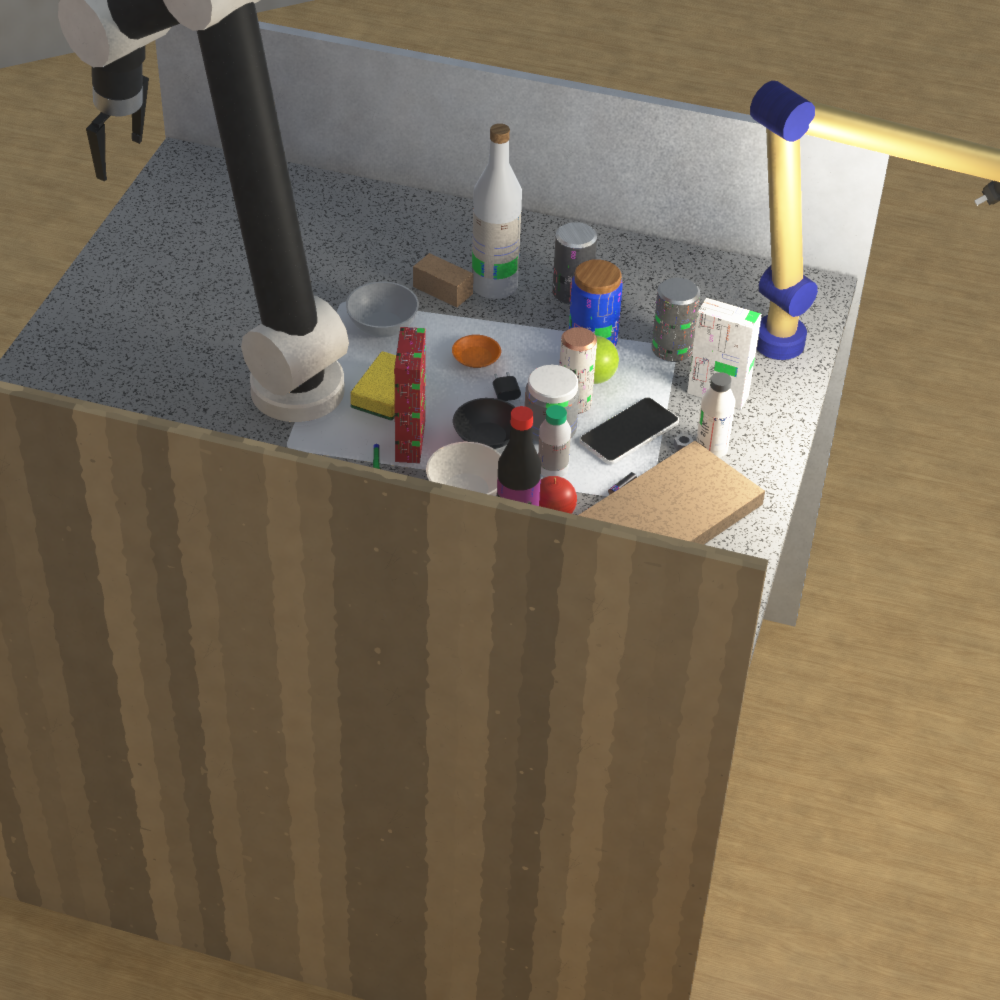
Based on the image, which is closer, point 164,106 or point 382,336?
point 382,336

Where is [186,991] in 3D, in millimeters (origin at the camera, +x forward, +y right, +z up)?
(3307, -520, -815)

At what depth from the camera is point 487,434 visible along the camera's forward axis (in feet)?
9.826

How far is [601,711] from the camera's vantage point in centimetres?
262.4

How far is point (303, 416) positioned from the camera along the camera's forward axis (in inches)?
117.98

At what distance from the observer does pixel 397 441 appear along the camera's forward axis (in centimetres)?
292.2

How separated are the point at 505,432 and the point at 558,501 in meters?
0.212

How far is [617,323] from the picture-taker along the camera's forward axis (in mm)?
3114

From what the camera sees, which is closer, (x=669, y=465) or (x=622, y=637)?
(x=622, y=637)

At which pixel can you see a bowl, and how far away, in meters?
(465, 467), 2.934 meters

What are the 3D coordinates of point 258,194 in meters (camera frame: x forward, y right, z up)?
(2.789, -0.338, 0.427)

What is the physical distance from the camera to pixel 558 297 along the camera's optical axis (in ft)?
10.582

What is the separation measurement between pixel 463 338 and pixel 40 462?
77.9 centimetres

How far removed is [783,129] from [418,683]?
3.015ft

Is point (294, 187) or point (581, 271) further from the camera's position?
point (294, 187)

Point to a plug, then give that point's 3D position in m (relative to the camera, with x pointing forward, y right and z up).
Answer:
(506, 387), at (3.045, 0.010, 0.172)

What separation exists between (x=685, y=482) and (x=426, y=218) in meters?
0.771

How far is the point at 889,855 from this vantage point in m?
3.544

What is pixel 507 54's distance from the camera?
5379 millimetres
